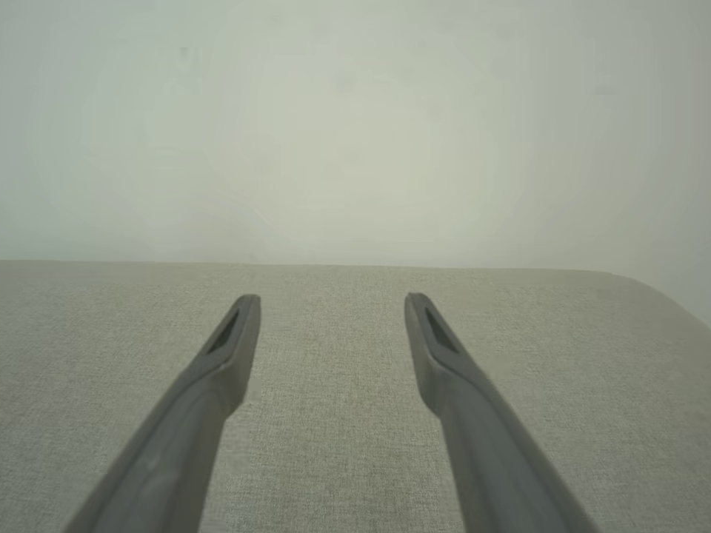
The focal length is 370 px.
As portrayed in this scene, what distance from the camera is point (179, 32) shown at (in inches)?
17.87

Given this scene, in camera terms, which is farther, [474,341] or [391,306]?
[391,306]

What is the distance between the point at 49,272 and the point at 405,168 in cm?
47.0

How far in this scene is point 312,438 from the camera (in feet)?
0.736

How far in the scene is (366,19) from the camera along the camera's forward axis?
0.446m

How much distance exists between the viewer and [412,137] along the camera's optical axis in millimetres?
511

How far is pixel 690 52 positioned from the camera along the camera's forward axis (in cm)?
45.6

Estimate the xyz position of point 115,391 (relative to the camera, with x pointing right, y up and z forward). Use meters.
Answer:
(-0.168, -0.088, 0.246)

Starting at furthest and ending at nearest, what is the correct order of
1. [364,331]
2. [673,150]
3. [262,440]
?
[673,150]
[364,331]
[262,440]

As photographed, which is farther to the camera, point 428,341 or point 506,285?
point 506,285

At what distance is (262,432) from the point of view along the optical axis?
0.742ft

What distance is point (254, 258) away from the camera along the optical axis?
0.605 m

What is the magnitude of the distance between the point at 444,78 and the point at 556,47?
143mm

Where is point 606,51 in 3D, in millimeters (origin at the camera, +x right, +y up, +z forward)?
(319, 274, 459)

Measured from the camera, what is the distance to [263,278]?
0.398 meters

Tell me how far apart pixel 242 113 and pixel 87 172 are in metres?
0.269

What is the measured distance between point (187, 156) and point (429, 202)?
368mm

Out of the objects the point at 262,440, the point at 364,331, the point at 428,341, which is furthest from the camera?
the point at 364,331

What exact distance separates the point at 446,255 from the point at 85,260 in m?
0.616

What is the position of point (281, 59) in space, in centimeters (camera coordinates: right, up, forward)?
(-9.6, 27.0, 46.7)

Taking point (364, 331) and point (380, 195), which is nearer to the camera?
point (364, 331)

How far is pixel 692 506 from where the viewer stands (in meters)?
0.199

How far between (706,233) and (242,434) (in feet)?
2.385
